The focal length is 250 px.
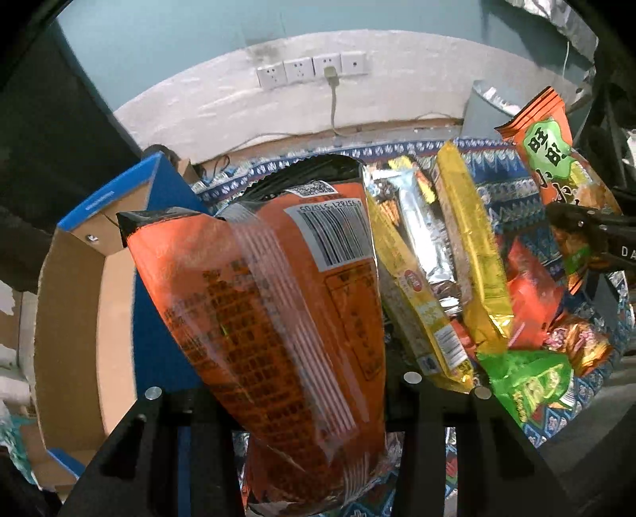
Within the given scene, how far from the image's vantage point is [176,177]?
202 mm

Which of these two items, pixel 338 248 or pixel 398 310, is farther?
pixel 398 310

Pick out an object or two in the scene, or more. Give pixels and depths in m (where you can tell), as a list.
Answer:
- blue cardboard box (99, 255)
- orange snack bag (286, 302): 0.063 m

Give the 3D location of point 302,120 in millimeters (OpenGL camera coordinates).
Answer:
(-49, 520, -748)

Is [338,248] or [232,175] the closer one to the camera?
[338,248]

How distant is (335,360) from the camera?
6.5cm

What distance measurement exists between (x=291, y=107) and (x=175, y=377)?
0.827 metres

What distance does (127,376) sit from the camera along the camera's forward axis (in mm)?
215

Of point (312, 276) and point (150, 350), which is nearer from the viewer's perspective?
point (312, 276)

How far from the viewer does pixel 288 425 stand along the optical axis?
6.0cm

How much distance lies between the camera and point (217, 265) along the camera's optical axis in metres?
0.059

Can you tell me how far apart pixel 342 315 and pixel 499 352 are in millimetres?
165

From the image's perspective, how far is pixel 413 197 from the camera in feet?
0.676

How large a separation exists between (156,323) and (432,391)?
0.165 metres

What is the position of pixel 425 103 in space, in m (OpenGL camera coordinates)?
(0.417, 0.626, -0.707)

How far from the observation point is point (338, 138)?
815 mm

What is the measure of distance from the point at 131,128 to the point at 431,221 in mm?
947

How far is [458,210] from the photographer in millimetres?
192
